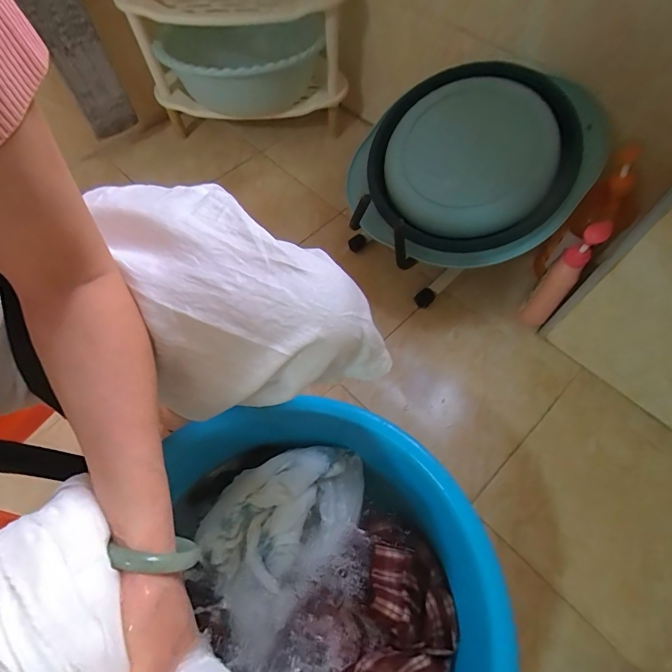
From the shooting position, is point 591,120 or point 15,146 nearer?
point 15,146

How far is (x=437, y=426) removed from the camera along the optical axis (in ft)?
2.263

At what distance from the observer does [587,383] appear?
0.704m

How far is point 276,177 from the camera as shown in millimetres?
963

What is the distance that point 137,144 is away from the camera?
41.41 inches

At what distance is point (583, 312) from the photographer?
652mm

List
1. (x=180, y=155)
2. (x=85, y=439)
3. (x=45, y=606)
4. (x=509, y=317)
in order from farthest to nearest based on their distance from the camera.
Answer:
(x=180, y=155) → (x=509, y=317) → (x=85, y=439) → (x=45, y=606)

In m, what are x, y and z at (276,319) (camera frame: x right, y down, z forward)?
(-0.046, -0.013, 0.304)

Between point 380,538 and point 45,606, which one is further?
point 380,538

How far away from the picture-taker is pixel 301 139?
3.316 ft

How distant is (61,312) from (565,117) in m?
0.737

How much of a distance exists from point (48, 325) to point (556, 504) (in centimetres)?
70.8

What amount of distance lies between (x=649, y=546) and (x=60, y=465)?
79.3 centimetres

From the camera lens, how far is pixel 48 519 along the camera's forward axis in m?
0.279

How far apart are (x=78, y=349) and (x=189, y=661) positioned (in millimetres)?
237

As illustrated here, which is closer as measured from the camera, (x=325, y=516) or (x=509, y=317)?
(x=325, y=516)

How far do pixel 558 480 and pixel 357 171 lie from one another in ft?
2.075

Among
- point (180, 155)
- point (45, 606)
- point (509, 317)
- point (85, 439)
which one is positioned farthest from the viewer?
point (180, 155)

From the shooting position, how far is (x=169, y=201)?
33.8cm

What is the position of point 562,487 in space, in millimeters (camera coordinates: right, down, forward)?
(367, 244, 630)

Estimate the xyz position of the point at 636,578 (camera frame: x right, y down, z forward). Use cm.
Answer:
(43.3, 34.9, 56.1)

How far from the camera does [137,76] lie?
895 mm

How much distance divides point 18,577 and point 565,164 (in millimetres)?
755
